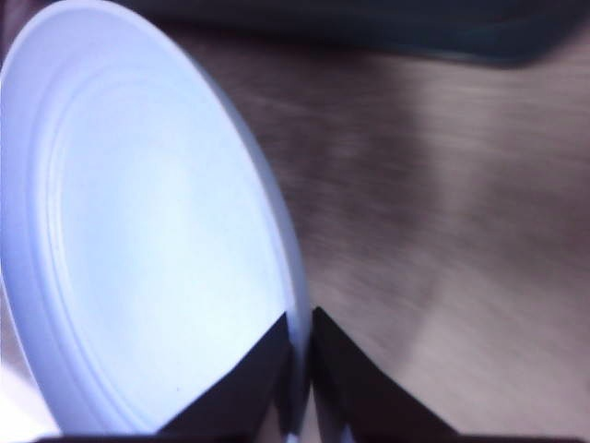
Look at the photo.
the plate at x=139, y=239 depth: 17.7 cm
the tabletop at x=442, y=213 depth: 14.3 cm
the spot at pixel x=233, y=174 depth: 12.9 cm
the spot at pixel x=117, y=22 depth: 13.0 cm
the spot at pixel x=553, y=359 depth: 13.2 cm
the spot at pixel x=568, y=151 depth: 12.5 cm
